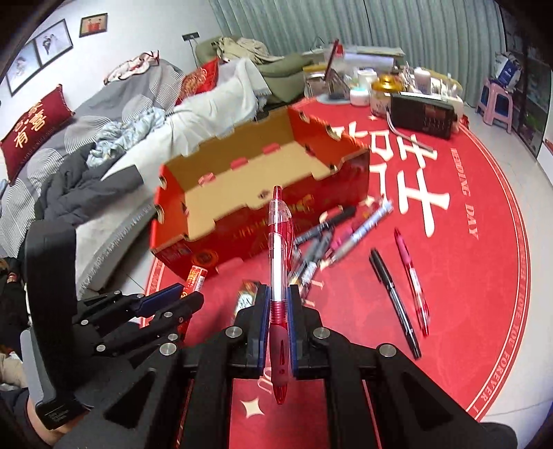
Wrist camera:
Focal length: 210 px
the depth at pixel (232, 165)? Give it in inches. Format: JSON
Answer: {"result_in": 17}
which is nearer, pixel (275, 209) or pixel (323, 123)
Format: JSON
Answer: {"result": "pixel (275, 209)"}
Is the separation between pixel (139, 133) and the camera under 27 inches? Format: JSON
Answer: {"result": false}
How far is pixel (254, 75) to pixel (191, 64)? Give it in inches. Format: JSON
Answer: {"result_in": 39}
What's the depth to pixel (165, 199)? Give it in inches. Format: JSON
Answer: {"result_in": 12}
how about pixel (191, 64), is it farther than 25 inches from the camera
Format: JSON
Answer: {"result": true}
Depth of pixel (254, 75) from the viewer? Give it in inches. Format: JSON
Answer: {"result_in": 49}
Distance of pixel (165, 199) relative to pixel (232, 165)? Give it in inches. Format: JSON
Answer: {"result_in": 7}
